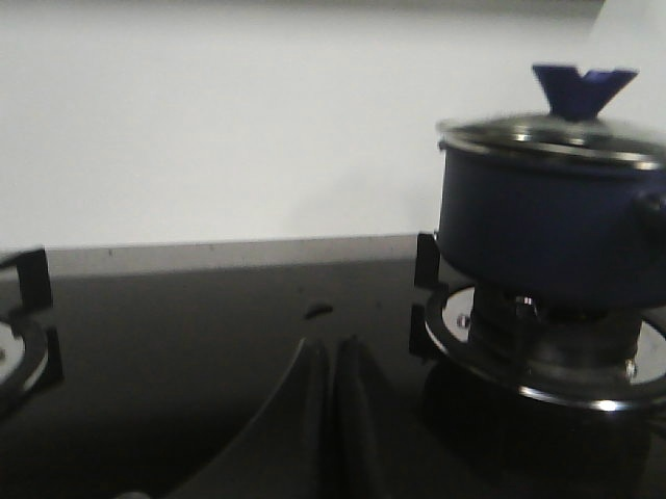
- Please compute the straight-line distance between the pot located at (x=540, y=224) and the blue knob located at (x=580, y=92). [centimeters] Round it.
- 9 cm
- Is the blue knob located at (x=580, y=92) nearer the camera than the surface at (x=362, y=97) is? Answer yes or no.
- Yes.
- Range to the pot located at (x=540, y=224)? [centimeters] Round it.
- Maybe 28 cm.
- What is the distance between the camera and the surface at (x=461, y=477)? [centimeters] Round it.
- It's 7 cm away.
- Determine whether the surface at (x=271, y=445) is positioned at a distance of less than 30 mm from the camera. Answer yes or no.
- No.
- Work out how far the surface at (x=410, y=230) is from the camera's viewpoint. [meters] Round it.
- Roughly 0.63 m from the viewpoint.
